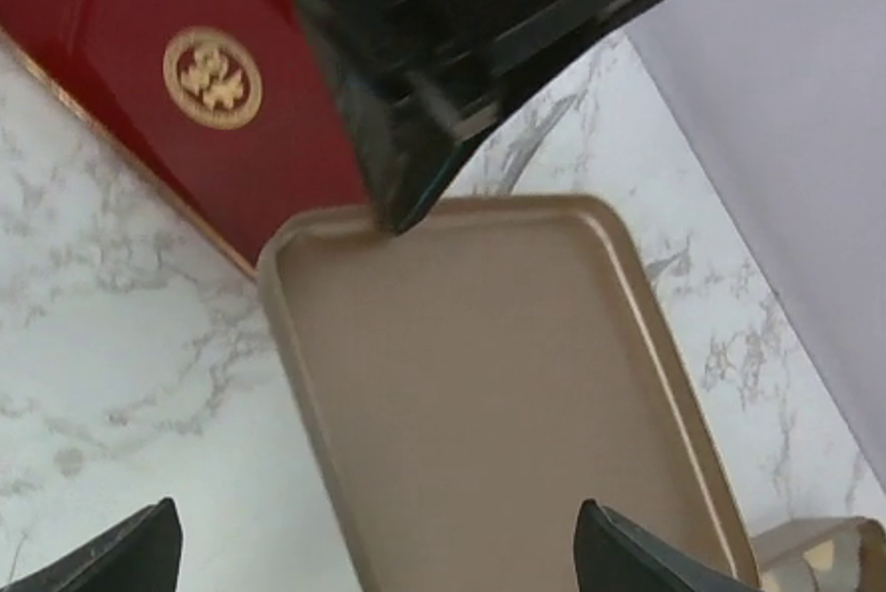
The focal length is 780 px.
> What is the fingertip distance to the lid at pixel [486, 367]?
The lid at pixel [486, 367] is 6 in away.
